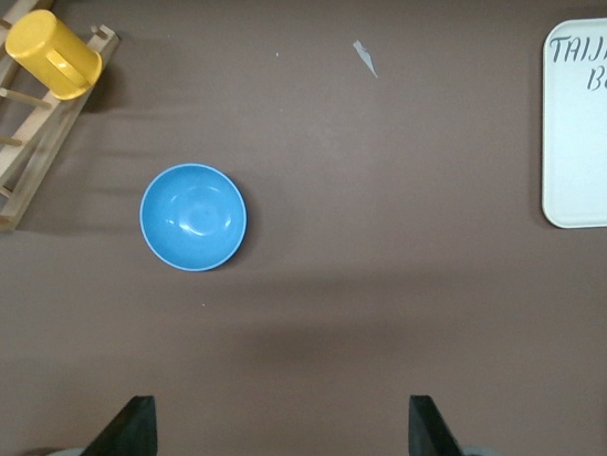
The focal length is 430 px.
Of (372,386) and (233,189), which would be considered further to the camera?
(372,386)

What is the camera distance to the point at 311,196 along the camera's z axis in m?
0.580

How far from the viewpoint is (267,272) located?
590 millimetres

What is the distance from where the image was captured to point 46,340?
24.09 inches

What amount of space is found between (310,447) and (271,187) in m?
0.375

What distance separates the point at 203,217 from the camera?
577 mm

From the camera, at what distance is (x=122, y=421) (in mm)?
129

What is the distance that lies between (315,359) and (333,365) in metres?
0.027

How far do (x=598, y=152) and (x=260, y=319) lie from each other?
50.6cm

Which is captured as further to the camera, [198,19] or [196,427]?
[196,427]

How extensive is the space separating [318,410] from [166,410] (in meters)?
0.221

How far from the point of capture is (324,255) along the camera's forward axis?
585mm

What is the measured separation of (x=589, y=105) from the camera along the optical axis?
1.820 ft

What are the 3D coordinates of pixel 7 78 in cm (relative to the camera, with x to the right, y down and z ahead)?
(-39.3, -19.8, 57.7)

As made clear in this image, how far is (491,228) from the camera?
57.2 cm

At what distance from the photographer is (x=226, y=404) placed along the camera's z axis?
1.988 feet

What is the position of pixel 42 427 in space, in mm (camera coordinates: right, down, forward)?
(-384, 294, 622)

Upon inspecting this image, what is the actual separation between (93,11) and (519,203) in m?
0.620

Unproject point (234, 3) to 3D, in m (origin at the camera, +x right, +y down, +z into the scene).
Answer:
(-0.089, -0.292, 0.567)

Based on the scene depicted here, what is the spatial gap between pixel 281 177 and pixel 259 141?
0.057 meters
